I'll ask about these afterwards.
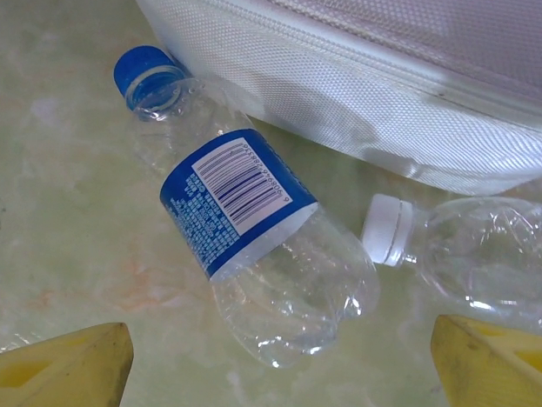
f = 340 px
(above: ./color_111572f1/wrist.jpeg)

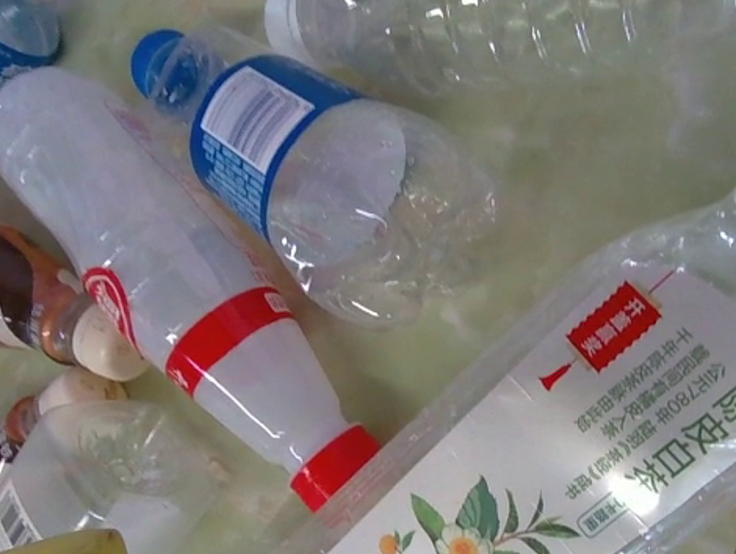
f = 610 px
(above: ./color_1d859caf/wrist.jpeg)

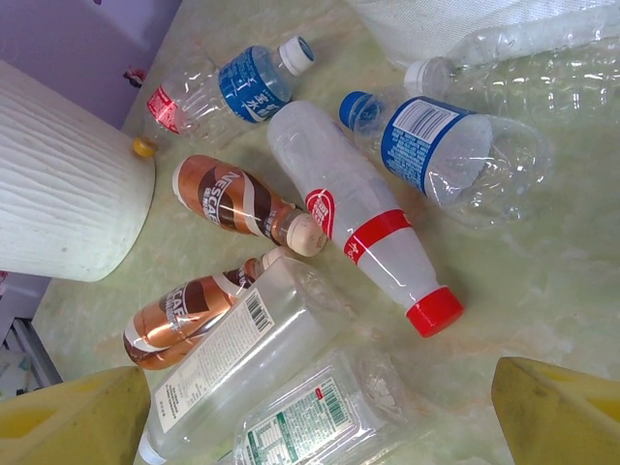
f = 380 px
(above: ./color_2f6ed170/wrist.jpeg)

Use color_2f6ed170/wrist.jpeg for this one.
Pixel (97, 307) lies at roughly 0.508 m from the camera.
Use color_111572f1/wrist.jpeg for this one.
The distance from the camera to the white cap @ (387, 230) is 0.147 m.
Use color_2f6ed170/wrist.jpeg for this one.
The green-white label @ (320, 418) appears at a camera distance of 0.201 m.
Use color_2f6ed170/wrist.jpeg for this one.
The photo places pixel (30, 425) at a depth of 0.070 m.
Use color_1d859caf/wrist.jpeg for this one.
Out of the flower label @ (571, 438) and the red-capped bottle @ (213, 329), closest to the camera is the flower label.
